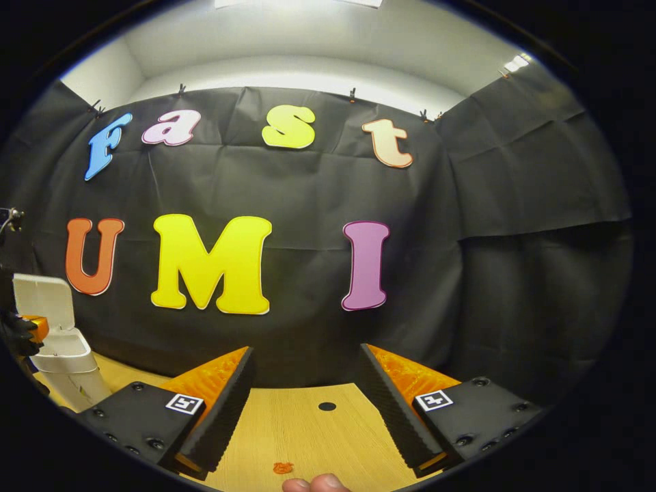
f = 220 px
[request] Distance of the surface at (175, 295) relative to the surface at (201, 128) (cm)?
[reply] 63.7 cm.
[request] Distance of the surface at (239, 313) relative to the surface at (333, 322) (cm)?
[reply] 27.8 cm.
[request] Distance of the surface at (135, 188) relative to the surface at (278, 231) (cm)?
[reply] 49.5 cm.
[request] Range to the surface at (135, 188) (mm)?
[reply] 456 mm.
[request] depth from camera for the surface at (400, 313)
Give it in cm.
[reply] 69.3 cm.
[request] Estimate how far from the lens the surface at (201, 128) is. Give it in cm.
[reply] 57.0 cm.
